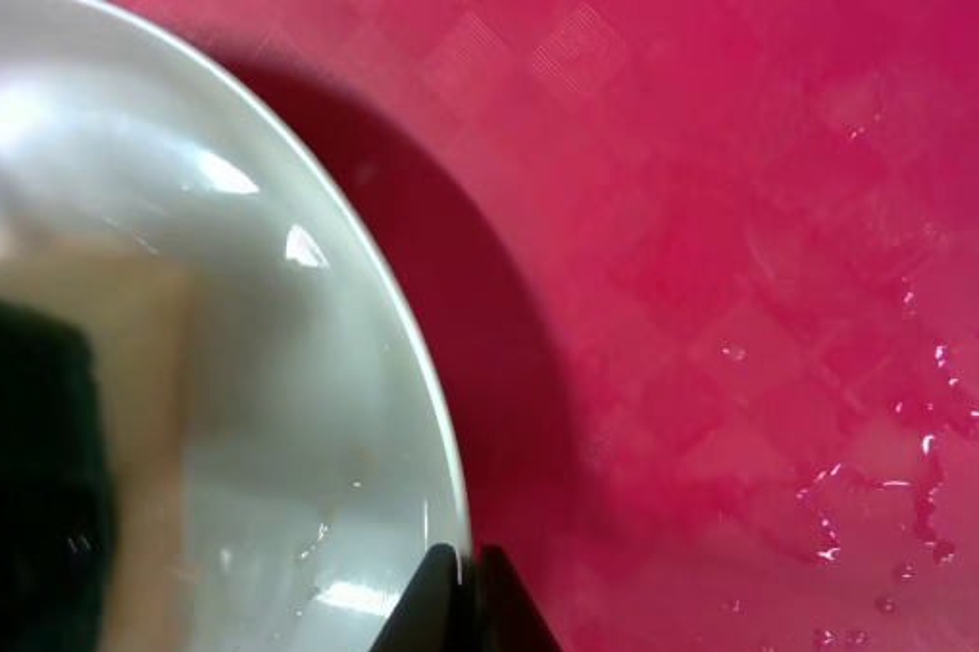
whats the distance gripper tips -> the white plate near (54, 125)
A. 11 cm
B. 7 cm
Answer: A
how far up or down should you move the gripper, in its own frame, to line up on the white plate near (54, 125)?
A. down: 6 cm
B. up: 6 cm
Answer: B
